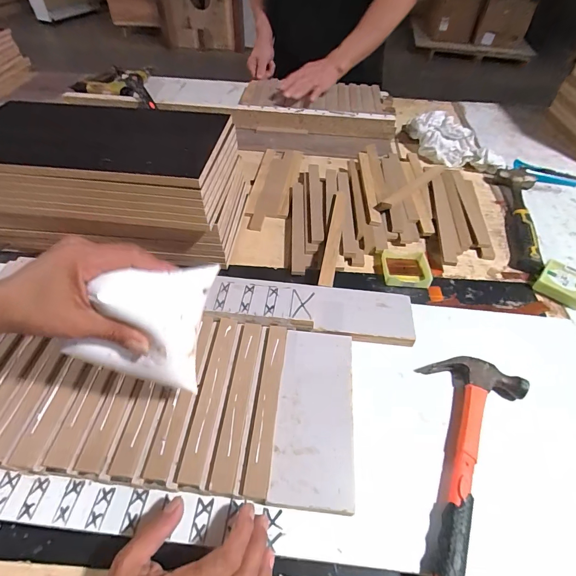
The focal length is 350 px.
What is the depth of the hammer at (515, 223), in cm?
64.9
